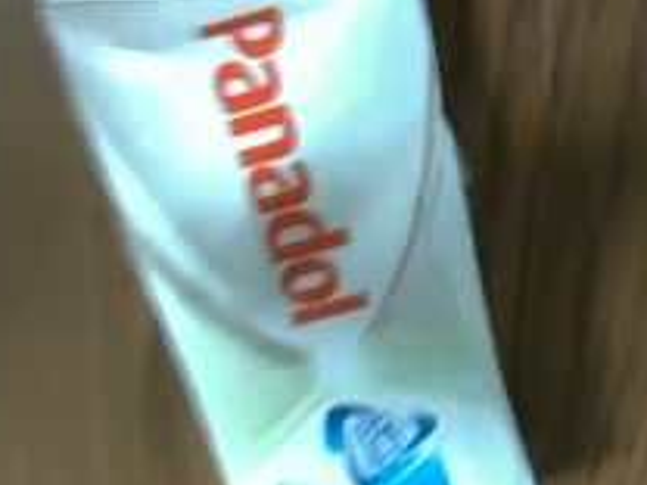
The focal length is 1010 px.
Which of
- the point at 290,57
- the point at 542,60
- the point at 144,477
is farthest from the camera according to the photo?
the point at 144,477

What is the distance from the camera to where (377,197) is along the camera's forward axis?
0.144m

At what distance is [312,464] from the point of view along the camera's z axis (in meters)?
0.162

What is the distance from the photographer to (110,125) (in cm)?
13.9

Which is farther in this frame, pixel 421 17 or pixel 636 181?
pixel 636 181

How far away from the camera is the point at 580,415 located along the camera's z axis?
20.2 cm

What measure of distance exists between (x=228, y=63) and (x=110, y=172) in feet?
0.076

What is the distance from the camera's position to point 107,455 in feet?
0.628

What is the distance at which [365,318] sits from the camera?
0.151 metres

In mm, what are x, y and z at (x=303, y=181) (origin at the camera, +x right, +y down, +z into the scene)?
(-3, -8, 141)

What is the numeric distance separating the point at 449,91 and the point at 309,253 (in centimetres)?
4.3

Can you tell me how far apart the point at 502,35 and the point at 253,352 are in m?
0.065

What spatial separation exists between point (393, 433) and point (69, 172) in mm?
68

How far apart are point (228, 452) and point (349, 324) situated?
0.102 ft

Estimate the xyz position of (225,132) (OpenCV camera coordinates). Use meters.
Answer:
(-0.013, -0.015, 0.138)

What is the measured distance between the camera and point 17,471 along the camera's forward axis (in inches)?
7.48

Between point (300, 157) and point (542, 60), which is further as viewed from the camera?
point (542, 60)

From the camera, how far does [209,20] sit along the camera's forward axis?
0.135 meters

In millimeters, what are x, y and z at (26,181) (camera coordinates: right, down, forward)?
(-50, -10, 167)

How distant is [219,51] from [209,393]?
0.176 feet

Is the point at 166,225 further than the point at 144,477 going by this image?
No

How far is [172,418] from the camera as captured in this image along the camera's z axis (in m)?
0.190

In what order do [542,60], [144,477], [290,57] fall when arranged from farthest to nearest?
[144,477] → [542,60] → [290,57]
